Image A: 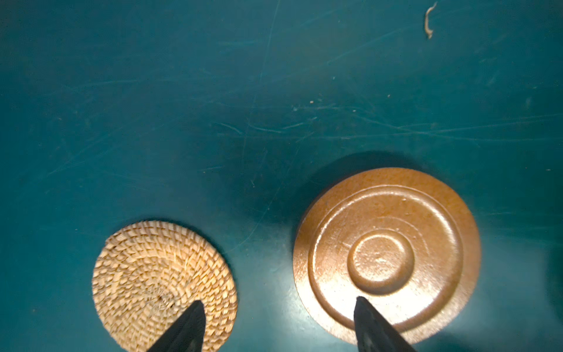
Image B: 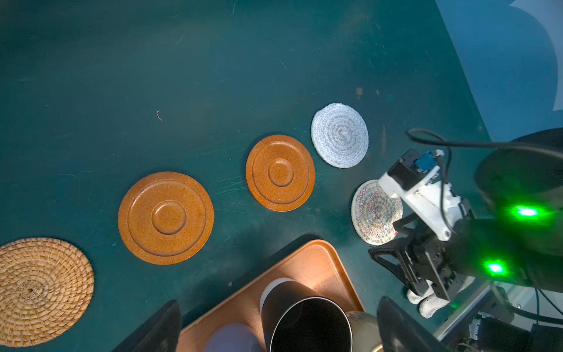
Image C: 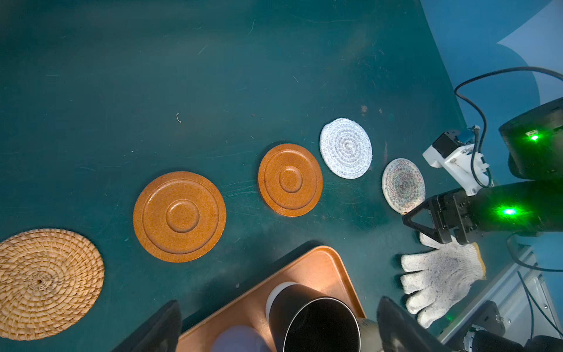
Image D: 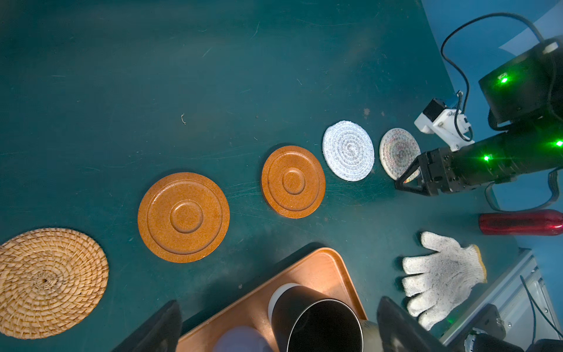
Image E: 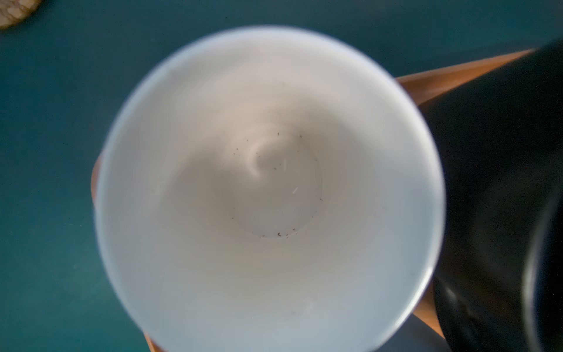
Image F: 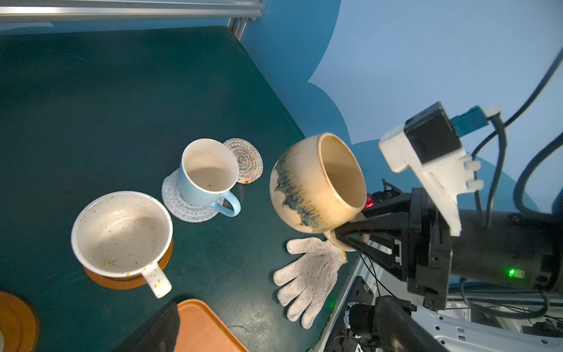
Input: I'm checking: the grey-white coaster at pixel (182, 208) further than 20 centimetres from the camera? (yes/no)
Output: yes
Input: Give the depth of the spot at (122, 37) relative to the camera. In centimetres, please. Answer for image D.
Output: The spot at (122, 37) has a depth from the camera of 26.4 centimetres.
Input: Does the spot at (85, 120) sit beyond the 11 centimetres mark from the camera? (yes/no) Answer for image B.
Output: yes
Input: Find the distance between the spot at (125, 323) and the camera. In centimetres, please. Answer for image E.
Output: The spot at (125, 323) has a depth from the camera of 15.7 centimetres.
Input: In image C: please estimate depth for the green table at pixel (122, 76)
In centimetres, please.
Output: From where the picture was taken, the green table at pixel (122, 76) is about 25.8 centimetres away.
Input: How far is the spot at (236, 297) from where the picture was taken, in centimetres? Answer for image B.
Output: The camera is separated from the spot at (236, 297) by 26.8 centimetres.
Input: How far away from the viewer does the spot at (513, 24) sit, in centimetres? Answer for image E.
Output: The spot at (513, 24) sits 11.7 centimetres from the camera.
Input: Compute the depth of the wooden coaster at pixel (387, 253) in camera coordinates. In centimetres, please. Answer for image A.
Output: The wooden coaster at pixel (387, 253) is at a depth of 12.3 centimetres.
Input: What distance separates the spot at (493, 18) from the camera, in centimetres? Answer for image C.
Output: Relative to the camera, the spot at (493, 18) sits at a depth of 41.1 centimetres.
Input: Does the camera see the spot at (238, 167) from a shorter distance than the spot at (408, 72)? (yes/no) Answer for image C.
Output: yes
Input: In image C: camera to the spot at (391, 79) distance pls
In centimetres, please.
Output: The spot at (391, 79) sits 41.6 centimetres from the camera.
